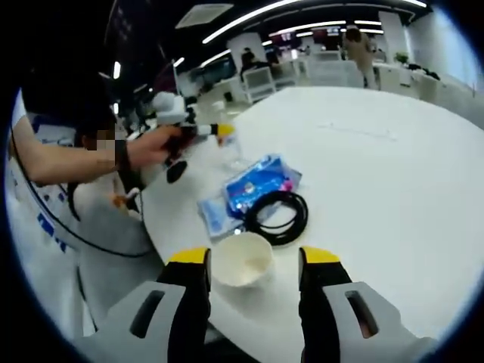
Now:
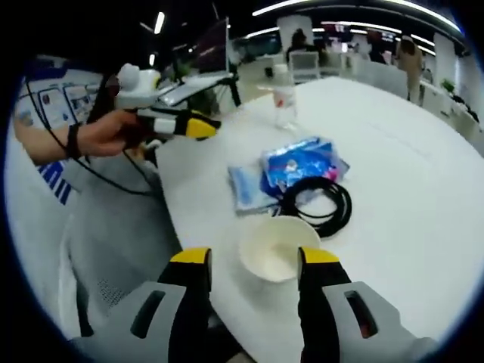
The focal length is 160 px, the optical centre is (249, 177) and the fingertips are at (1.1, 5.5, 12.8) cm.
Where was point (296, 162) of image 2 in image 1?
[252, 183]
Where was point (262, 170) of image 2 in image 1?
[225, 198]
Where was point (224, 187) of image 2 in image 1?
[197, 220]
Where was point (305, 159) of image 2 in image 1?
[261, 178]
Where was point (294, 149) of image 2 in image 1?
[248, 173]
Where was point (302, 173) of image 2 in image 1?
[260, 192]
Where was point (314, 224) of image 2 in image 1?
[276, 234]
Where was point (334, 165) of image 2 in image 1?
[287, 176]
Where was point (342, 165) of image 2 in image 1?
[295, 174]
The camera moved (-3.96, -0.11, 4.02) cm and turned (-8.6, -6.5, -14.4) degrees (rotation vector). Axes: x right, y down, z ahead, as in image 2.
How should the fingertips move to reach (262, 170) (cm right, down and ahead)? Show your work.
Same point in image 1: (225, 198)
Lens distortion: small
With the camera's turn undone = (225, 198) rotated by (8.6, 6.5, 14.4) degrees = (242, 170)
Parallax in x = 242 - 262 = -20 px
Pixels from centre = 242 - 249 = -7 px
Depth = (focal length × move right - pixels from centre × move ahead) / parallax = (160 × (-3.96) - (-7) × 4.02) / (-20) = (-633.6 - (-28.14)) / (-20) = -605.46 / (-20) = 30.3 cm
Right of the camera = (x - centre x) × depth / focal length = (262 - 249) × 30.3 / 160 = 2.5 cm
Down from the camera = (y - centre y) × depth / focal length = (170 - 177) × 30.3 / 160 = -1.3 cm
From the fingertips = (right, down, depth) - fingertips = (2.5, -1.3, 30.3) - (1.1, 5.5, 12.8) = (1.4, -6.8, 17.5) cm
Between the fingers? no
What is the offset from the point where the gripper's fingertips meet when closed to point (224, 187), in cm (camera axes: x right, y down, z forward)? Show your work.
Same point in image 1: (197, 220)
Lens distortion: too large to triangulate
Depth ≈ 31.0 cm
Right of the camera = (x - centre x) × depth / focal length = (224 - 249) × 31.0 / 160 = -4.8 cm
Down from the camera = (y - centre y) × depth / focal length = (187 - 177) × 31.0 / 160 = 1.9 cm
From the fingertips = (right, down, depth) - fingertips = (-4.8, 1.9, 31.0) - (1.1, 5.5, 12.8) = (-5.9, -3.6, 18.2) cm
Between the fingers? no
